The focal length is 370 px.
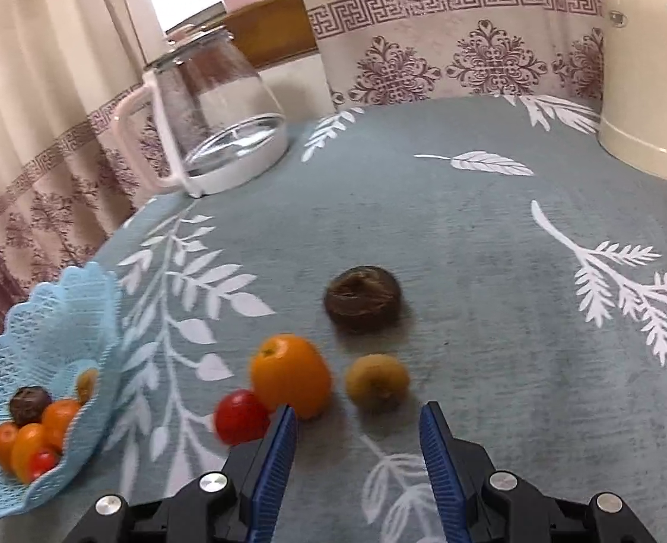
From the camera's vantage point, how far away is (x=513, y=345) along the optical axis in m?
0.157

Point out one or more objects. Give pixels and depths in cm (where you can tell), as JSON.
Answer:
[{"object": "cream thermos", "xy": [658, 58]}, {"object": "yellow-brown fruit", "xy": [378, 383], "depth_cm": 14.5}, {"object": "dark brown fruit", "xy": [363, 300], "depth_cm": 18.3}, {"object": "light blue lattice basket", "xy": [35, 319]}, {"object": "glass kettle", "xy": [219, 123]}, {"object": "grey-blue leaf-patterned tablecloth", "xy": [540, 343], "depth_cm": 15.2}]

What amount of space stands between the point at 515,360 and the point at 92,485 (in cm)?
25.1

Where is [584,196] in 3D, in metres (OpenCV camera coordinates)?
(0.182, -0.062, 0.219)

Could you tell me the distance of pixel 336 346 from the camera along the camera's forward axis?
19.1 cm

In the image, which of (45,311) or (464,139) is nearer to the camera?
(45,311)

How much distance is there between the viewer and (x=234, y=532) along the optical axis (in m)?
0.060

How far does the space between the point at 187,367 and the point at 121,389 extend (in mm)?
60

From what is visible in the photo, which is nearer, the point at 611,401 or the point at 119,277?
the point at 611,401

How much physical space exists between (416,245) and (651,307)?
0.494 feet

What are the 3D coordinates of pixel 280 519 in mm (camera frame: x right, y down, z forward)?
(-24, 103, 127)

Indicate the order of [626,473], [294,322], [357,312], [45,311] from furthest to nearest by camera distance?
[45,311] → [294,322] → [357,312] → [626,473]

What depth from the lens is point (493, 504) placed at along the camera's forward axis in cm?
6.3

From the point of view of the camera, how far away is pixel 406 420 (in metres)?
0.147

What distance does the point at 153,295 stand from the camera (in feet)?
0.933

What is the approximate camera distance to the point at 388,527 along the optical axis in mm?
113

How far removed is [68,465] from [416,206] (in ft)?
0.920

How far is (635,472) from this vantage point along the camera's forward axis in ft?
0.297
